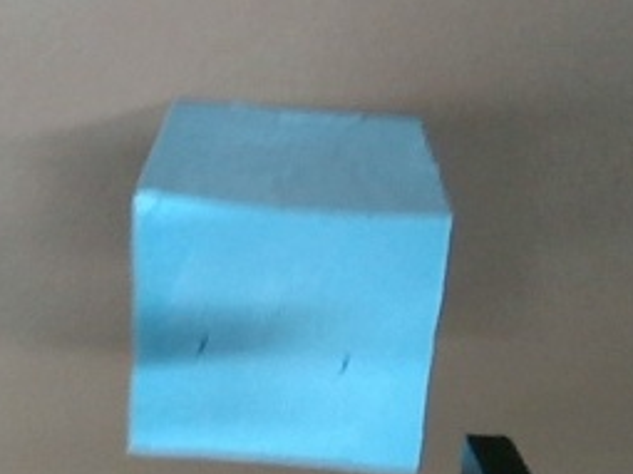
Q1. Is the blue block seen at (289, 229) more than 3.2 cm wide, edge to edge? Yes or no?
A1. Yes.

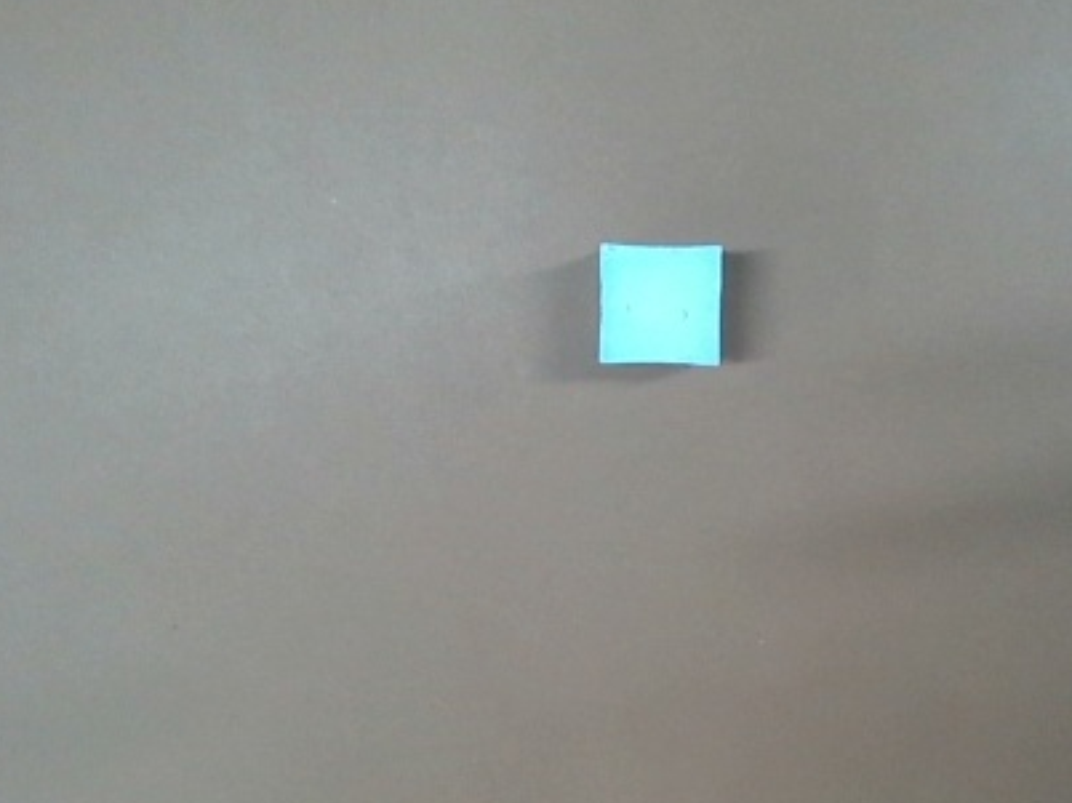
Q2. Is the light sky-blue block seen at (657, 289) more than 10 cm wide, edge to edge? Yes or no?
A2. No.

